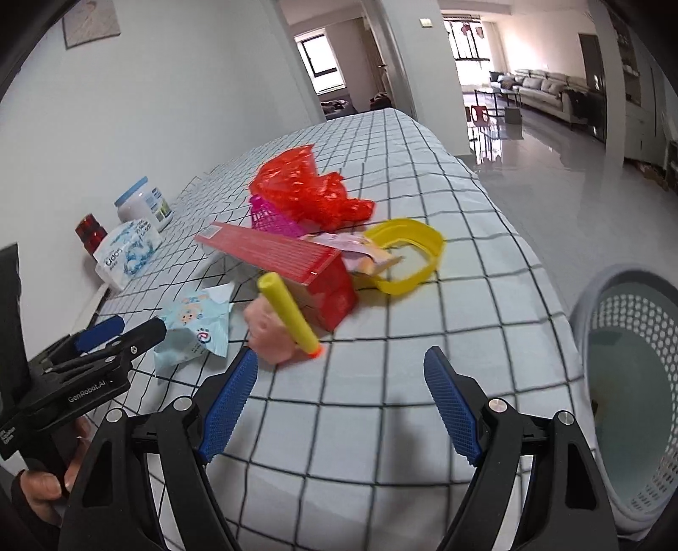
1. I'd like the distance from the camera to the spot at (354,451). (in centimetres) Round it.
13
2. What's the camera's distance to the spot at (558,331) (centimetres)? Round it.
12
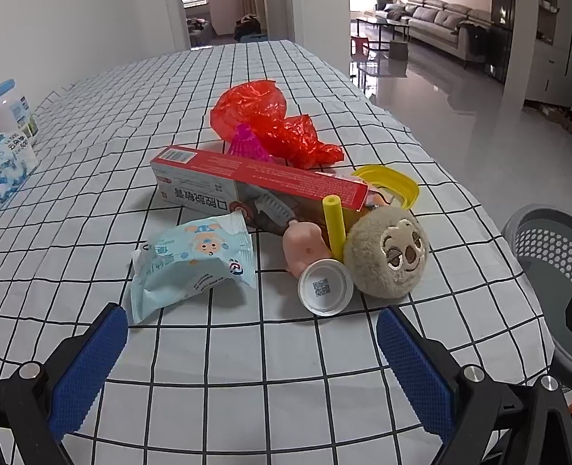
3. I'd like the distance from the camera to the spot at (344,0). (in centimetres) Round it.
175
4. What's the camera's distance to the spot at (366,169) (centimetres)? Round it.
33
